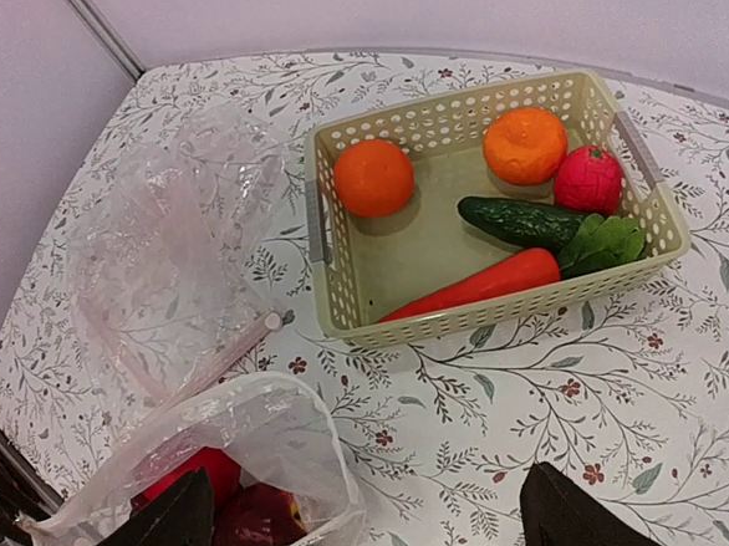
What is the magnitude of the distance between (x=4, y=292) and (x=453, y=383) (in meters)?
0.765

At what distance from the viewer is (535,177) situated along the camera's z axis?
36.1cm

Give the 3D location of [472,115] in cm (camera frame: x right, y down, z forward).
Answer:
(10.6, -15.5, 38.9)

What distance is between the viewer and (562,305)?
1.112ft

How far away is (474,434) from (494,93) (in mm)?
308

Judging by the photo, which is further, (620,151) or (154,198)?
(154,198)

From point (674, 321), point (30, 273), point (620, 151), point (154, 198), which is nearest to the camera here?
point (674, 321)

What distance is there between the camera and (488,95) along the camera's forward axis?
36.8 centimetres

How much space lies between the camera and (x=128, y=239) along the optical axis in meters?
0.514

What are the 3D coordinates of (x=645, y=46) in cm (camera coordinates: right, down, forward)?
(35.0, -28.2, 39.6)

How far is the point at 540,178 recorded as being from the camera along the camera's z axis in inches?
14.24

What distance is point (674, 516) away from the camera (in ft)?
0.803

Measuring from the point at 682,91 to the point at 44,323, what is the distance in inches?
36.74

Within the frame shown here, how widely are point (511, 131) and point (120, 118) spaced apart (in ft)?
2.225

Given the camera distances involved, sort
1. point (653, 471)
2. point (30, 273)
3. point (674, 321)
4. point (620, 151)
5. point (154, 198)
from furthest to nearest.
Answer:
point (30, 273)
point (154, 198)
point (620, 151)
point (674, 321)
point (653, 471)

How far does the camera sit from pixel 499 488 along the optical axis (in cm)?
29.9

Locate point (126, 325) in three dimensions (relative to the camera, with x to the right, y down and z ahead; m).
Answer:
(-0.289, 0.063, 0.457)

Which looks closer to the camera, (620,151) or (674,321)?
(674,321)

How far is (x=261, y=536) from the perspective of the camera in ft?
0.740

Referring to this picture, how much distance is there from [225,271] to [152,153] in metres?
0.278

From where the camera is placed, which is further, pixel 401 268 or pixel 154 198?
pixel 154 198

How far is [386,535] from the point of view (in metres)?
0.304

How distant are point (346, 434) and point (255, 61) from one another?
56.8cm
